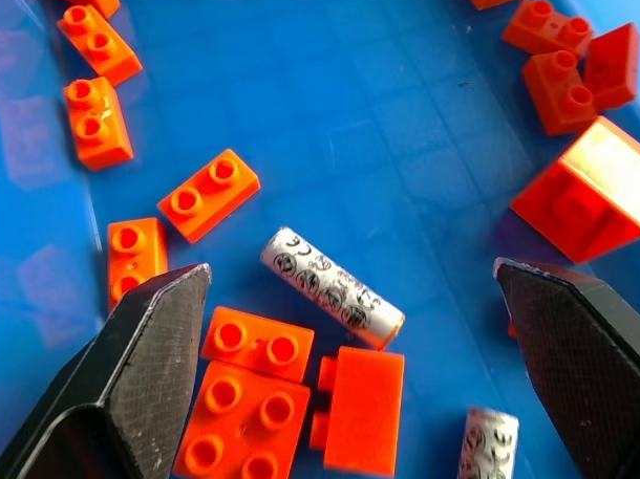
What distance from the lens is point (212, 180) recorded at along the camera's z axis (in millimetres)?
140

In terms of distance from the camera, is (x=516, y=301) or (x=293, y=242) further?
(x=293, y=242)

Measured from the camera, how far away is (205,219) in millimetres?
139

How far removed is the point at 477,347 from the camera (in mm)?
137

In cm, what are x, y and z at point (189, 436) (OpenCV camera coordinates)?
(-3.7, 5.5, 11.4)

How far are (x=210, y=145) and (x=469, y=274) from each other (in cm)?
10.7

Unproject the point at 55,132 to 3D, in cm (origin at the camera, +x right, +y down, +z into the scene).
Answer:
(-9.5, -3.8, 14.6)

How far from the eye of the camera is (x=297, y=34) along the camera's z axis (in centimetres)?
17.5

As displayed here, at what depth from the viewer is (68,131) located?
15.3cm

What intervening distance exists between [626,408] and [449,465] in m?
0.080

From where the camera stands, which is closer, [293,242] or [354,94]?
[293,242]

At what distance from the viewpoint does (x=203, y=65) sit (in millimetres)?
169

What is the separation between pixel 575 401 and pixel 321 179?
10.7 centimetres

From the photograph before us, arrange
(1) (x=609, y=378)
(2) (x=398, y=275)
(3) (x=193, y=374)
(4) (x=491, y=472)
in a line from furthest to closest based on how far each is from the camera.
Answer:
1. (2) (x=398, y=275)
2. (4) (x=491, y=472)
3. (3) (x=193, y=374)
4. (1) (x=609, y=378)

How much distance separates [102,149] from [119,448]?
0.392 feet

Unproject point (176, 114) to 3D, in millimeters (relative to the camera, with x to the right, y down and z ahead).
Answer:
(-56, -49, 162)

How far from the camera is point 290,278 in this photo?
131 millimetres

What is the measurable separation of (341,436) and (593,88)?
0.159 meters

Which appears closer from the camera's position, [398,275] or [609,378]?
[609,378]

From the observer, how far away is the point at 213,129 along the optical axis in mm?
160

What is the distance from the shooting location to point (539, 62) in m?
0.162

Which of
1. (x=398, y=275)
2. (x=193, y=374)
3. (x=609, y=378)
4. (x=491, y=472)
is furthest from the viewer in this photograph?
(x=398, y=275)

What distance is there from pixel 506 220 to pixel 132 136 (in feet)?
0.473
